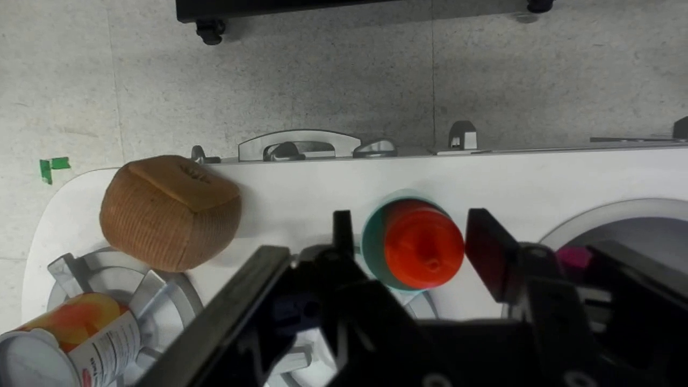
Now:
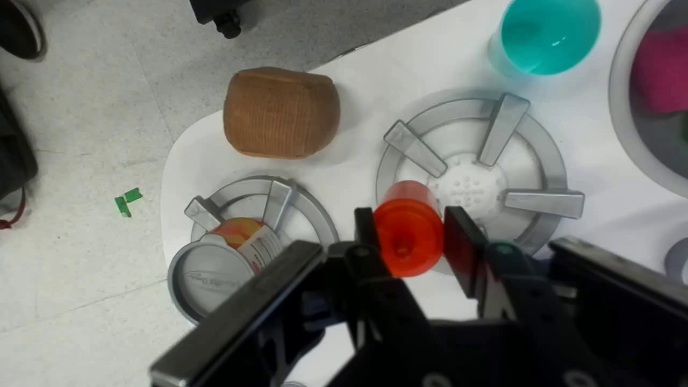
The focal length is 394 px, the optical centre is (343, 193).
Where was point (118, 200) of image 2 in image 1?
[43, 163]
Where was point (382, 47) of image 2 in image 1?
[304, 170]
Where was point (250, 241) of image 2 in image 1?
[94, 338]
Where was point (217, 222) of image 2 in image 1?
[79, 290]
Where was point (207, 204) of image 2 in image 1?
[76, 265]
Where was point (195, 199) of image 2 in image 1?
[64, 257]
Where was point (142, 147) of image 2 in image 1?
[85, 118]
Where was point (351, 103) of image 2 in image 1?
[258, 213]
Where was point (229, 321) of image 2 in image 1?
on the gripper
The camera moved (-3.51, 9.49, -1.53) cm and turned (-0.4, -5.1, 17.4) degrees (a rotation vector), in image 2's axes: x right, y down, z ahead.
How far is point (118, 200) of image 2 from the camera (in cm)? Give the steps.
Same point in image 1: (43, 163)
Lens distortion: small
Corrected for the turn = (43, 163) rotated by (0.4, 5.1, -17.4) degrees = (99, 243)
Disparity in y = 243 − 200 = 43 px
Pixels from centre = 243 − 193 = 50 px
Depth = (focal length × move down − pixels from centre × move ahead) ÷ disparity = (394 × 9.49 − 50 × (-1.53)) ÷ 43 = (3739.06 − (-76.5)) ÷ 43 = 3815.56 ÷ 43 = 88.7 cm
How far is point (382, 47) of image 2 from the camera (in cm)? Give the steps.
Same point in image 1: (304, 170)
Lens distortion: small
Corrected for the turn = (304, 170) rotated by (0.4, 5.1, -17.4) degrees = (333, 175)
Disparity in y = 175 − 47 = 128 px
Pixels from centre = 175 − 193 = -18 px
Depth = (focal length × move down − pixels from centre × move ahead) ÷ disparity = (394 × 9.49 − (-18) × (-1.53)) ÷ 128 = (3739.06 − 27.54) ÷ 128 = 3711.52 ÷ 128 = 29.0 cm
